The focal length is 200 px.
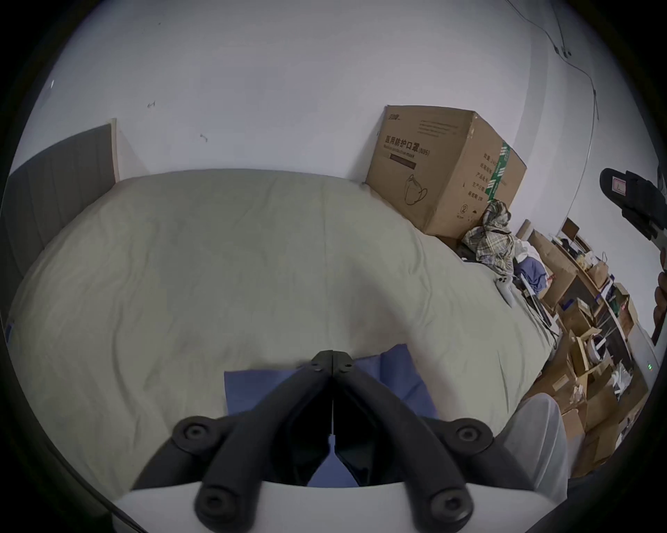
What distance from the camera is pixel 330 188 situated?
0.82m

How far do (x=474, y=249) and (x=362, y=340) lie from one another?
2.272 ft

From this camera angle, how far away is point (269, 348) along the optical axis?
0.766 ft

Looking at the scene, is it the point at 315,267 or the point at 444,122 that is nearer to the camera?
the point at 315,267

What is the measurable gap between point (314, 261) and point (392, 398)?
341 millimetres

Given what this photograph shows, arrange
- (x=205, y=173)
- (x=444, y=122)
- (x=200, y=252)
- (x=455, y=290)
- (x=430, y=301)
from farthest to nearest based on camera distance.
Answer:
(x=205, y=173) > (x=444, y=122) > (x=455, y=290) > (x=430, y=301) > (x=200, y=252)

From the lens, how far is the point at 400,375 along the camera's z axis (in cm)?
22.8

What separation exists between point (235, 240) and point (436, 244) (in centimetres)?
62.8

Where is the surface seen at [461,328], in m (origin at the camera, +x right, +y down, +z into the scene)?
(0.264, 0.126, 0.340)

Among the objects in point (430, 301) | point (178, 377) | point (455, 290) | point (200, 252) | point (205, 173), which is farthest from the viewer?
point (205, 173)

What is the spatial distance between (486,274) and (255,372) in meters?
0.74

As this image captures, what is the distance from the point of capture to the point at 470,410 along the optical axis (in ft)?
0.66

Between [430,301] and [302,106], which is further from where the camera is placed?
[302,106]

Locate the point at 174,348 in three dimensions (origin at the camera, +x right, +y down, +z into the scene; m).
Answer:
(-0.207, 0.106, 0.187)

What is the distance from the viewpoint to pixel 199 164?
30.56 inches

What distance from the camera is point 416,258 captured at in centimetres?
50.6

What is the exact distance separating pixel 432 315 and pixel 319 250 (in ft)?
0.90

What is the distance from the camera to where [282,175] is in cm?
86.4

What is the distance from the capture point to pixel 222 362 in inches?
7.86

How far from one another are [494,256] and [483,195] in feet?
0.84

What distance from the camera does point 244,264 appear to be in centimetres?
34.0

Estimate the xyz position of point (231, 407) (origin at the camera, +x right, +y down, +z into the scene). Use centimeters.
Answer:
(-10.8, 14.9, 15.5)

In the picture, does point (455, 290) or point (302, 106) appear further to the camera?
point (302, 106)
